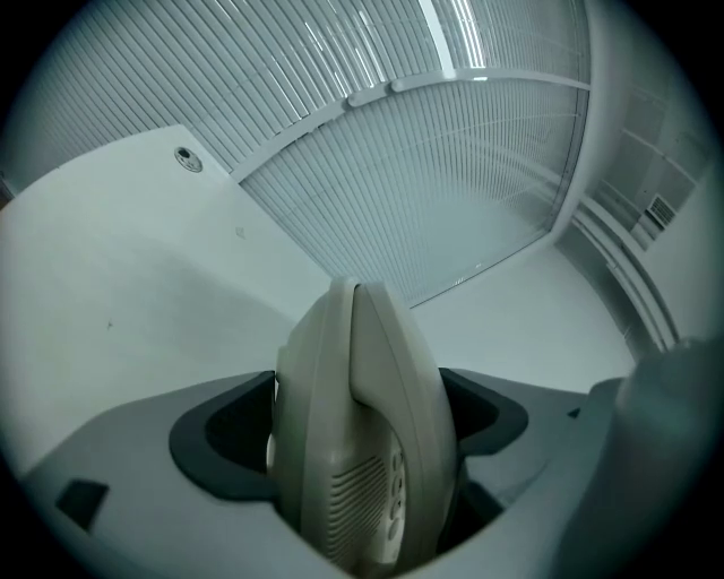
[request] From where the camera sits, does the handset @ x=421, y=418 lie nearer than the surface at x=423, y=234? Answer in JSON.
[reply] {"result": true}
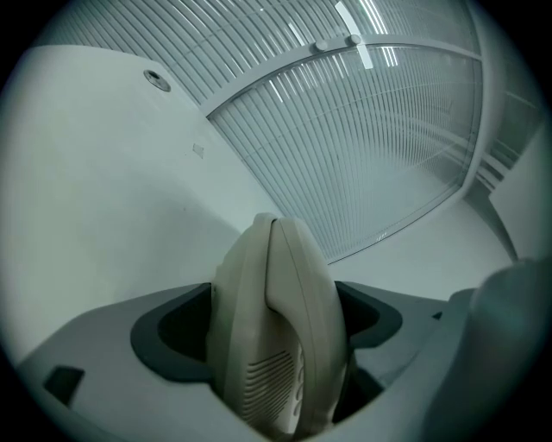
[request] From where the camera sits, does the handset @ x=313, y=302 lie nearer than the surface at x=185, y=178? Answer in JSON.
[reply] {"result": true}
